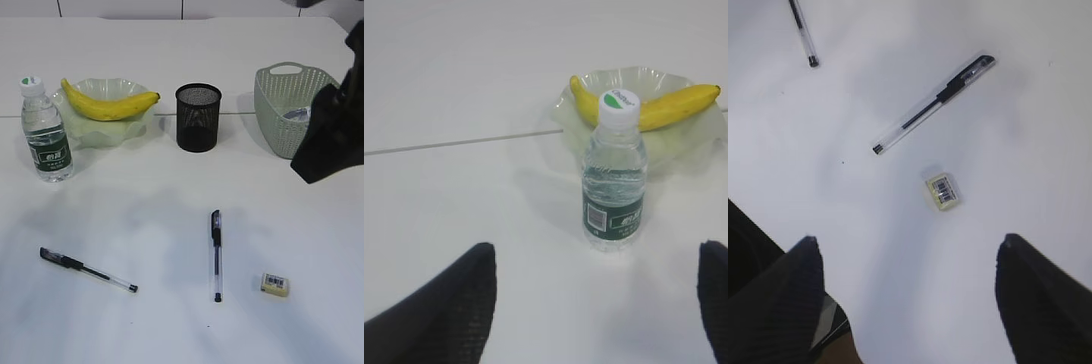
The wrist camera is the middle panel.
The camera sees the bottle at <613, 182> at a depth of 314 mm.
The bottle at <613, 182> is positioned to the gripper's right.
